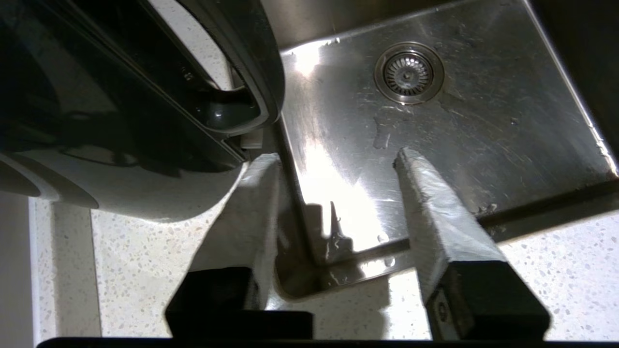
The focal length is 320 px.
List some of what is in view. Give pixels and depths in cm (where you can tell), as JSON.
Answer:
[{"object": "white counter", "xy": [145, 261], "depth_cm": 27.7}, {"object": "electric kettle", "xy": [97, 96]}]

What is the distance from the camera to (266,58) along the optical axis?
0.15 m

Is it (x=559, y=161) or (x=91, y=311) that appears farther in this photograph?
(x=559, y=161)

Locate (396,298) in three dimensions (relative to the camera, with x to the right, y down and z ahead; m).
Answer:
(0.069, 0.098, 0.253)

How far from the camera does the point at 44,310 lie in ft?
0.76

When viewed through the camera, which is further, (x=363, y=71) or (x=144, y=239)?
(x=363, y=71)

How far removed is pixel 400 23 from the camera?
55.0 cm

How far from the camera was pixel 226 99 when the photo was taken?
0.675 feet

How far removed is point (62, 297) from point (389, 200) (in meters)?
0.41

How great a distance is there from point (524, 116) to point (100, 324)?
0.61 meters

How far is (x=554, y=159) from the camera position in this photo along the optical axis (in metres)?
0.48

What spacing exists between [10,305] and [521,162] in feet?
2.03

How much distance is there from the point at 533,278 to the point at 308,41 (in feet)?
1.59

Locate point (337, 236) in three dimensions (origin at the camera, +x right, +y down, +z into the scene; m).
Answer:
(0.041, 0.092, 0.489)

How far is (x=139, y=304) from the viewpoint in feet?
0.88

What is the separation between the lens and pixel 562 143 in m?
0.49

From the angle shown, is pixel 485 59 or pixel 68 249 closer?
pixel 68 249

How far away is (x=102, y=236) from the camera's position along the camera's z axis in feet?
0.94
